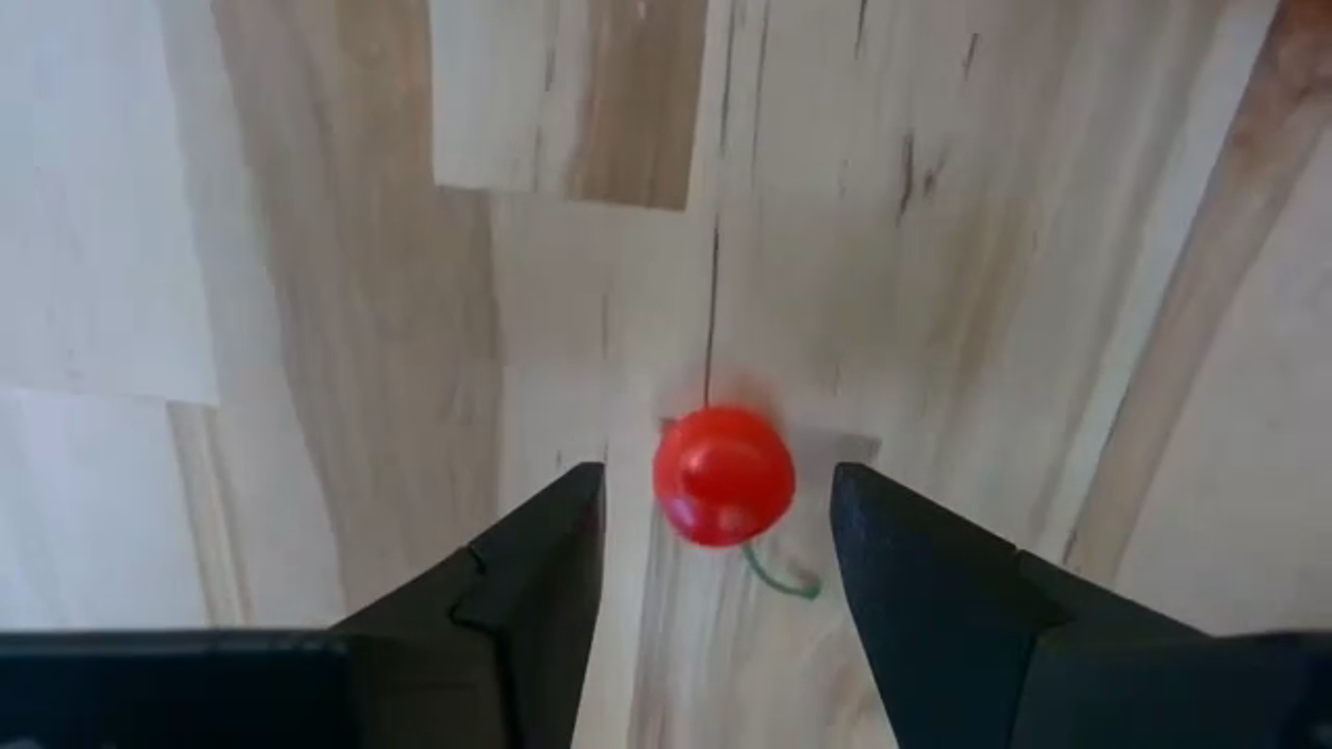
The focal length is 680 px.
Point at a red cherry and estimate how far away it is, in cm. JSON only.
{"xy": [723, 471], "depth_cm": 12.0}
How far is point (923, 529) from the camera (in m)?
0.081
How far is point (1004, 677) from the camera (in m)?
0.063
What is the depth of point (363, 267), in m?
0.122
